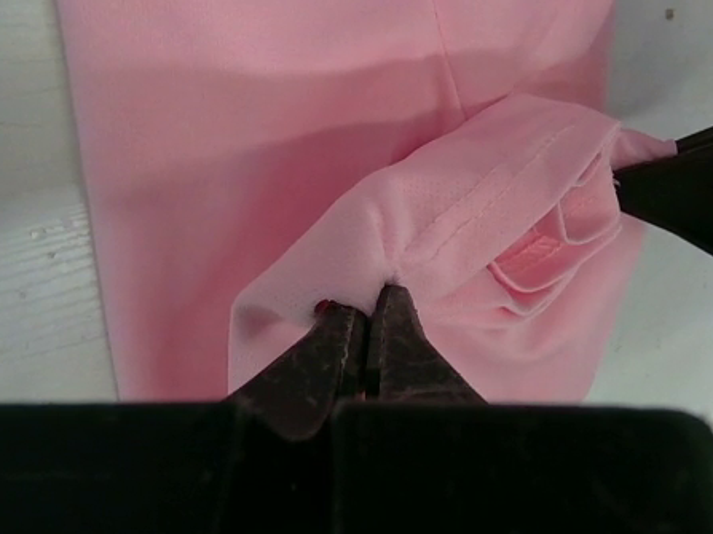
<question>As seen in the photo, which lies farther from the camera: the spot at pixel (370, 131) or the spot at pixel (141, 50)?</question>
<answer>the spot at pixel (370, 131)</answer>
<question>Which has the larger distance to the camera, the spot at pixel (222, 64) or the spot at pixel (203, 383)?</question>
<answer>the spot at pixel (203, 383)</answer>
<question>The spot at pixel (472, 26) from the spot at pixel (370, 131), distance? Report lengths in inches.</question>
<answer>2.1 in</answer>
